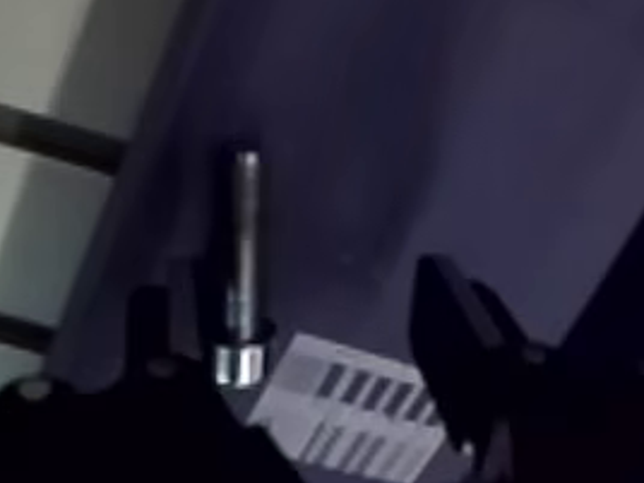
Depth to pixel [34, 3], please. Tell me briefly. Pixel [34, 3] lies at roughly 0.165m from the camera.
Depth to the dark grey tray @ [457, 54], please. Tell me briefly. The dark grey tray @ [457, 54] lies at roughly 0.178m from the camera.
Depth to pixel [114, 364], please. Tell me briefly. Pixel [114, 364] lies at roughly 0.201m from the camera.
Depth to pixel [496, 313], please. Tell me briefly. Pixel [496, 313] lies at roughly 0.162m from the camera.
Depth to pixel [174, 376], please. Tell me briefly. Pixel [174, 376] lies at roughly 0.131m from the camera.
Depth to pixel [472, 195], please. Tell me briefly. Pixel [472, 195] lies at roughly 0.194m from the camera.
